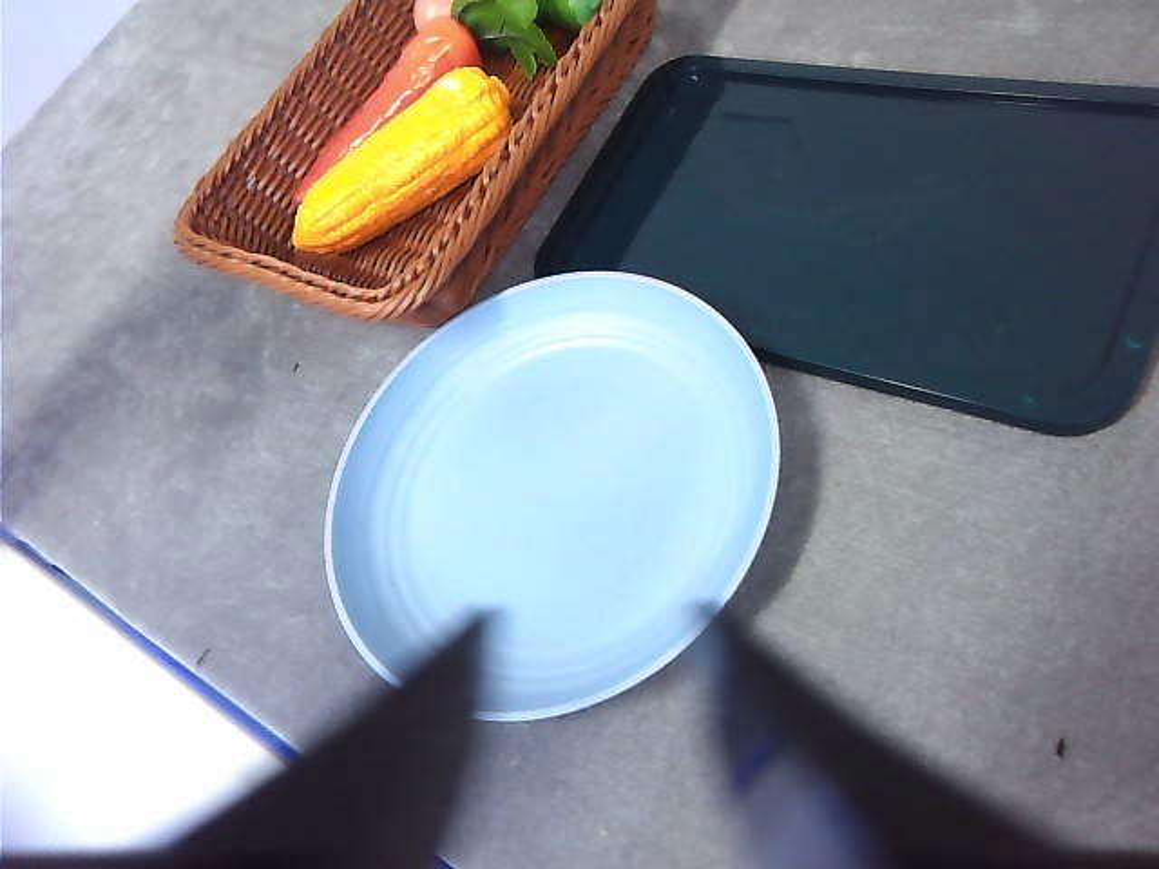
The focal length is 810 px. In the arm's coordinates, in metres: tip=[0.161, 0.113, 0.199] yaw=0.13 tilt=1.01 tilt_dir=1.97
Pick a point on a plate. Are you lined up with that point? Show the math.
Plate: at (562, 466)
Going straight down, the gripper lands at: (809, 812)
Error right in the picture: about -0.086 m
Error up in the picture: about 0.140 m
Picture right, in the arm's axes = (cos(yaw), sin(yaw)) = (cos(0.13), sin(0.13)) = (0.992, 0.130)
Picture up, in the arm's axes = (-sin(yaw), cos(yaw)) = (-0.130, 0.992)
Move = error right * picture right + error up * picture up = -0.086 * (0.992, 0.130) + 0.140 * (-0.130, 0.992) = (-0.104, 0.128) m
Target = tip + move = (0.161, 0.113) + (-0.104, 0.128) = (0.057, 0.241) m
Length of the move = sqrt((-0.104)^2 + 0.128^2) = 0.165 m
Lined up (within 0.02 m)? 0.165 >= 0.02, so no
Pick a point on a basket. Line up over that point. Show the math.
Basket: at (421, 272)
Going straight down, the gripper lands at: (809, 812)
Error right in the picture: about -0.127 m
Error up in the picture: about 0.214 m
Picture right, in the arm's axes = (cos(yaw), sin(yaw)) = (cos(0.13), sin(0.13)) = (0.992, 0.130)
Picture up, in the arm's axes = (-sin(yaw), cos(yaw)) = (-0.130, 0.992)
Move = error right * picture right + error up * picture up = -0.127 * (0.992, 0.130) + 0.214 * (-0.130, 0.992) = (-0.154, 0.196) m
Target = tip + move = (0.161, 0.113) + (-0.154, 0.196) = (0.007, 0.309) m
Length of the move = sqrt((-0.154)^2 + 0.196^2) = 0.249 m
Lined up already (within 0.02 m)? 0.249 >= 0.02, so no
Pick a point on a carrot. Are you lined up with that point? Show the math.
Carrot: at (444, 46)
Going straight down, the gripper lands at: (809, 812)
Error right in the picture: about -0.138 m
Error up in the picture: about 0.396 m
Picture right, in the arm's axes = (cos(yaw), sin(yaw)) = (cos(0.13), sin(0.13)) = (0.992, 0.130)
Picture up, in the arm's axes = (-sin(yaw), cos(yaw)) = (-0.130, 0.992)
Move = error right * picture right + error up * picture up = -0.138 * (0.992, 0.130) + 0.396 * (-0.130, 0.992) = (-0.188, 0.375) m
Target = tip + move = (0.161, 0.113) + (-0.188, 0.375) = (-0.027, 0.488) m
Length of the move = sqrt((-0.188)^2 + 0.375^2) = 0.419 m
Lined up (within 0.02 m)? 0.419 >= 0.02, so no
